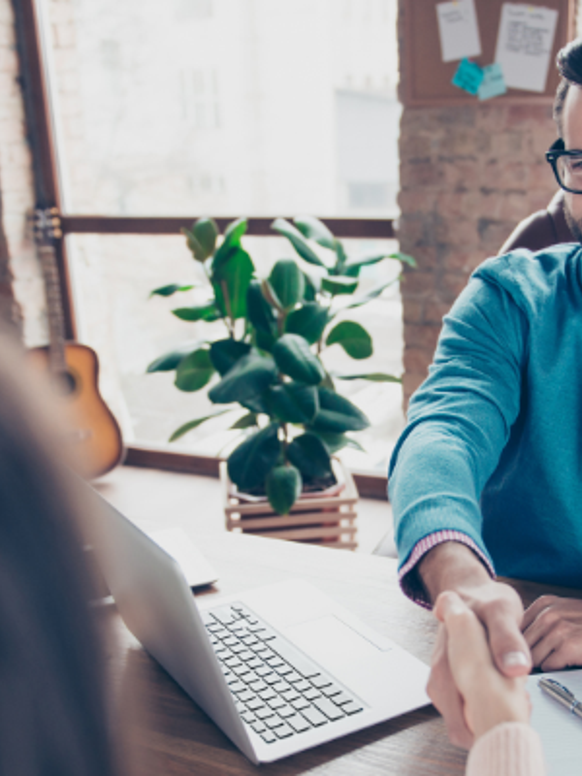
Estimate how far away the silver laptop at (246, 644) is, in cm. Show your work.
Edges: (93, 495), (402, 714)
True size ≈ 40.2 cm
Size in the image = sqrt((402 - 93)^2 + (714 - 495)^2) = 379 px
Focal length ≈ 860 px
Distance = focal length * true size / size in the image = 860 * 40.2 / 379 = 91.2 cm
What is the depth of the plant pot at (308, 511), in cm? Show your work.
Edges: (224, 504), (356, 504)
True size ≈ 36.7 cm
Size in the image = 356 - 224 = 132 px
Distance = focal length * true size / size in the image = 860 * 36.7 / 132 = 239.1 cm
